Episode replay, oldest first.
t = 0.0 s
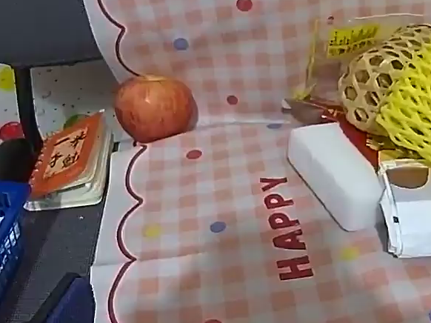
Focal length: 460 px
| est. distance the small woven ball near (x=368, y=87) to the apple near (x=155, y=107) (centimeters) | 21.0 |
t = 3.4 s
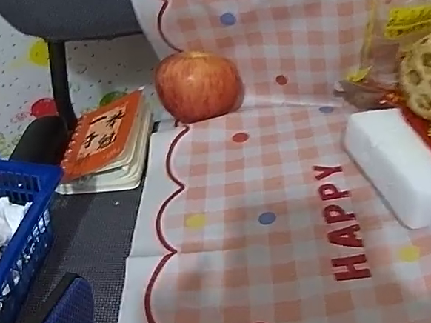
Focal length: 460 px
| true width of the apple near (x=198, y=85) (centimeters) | 8.0 |
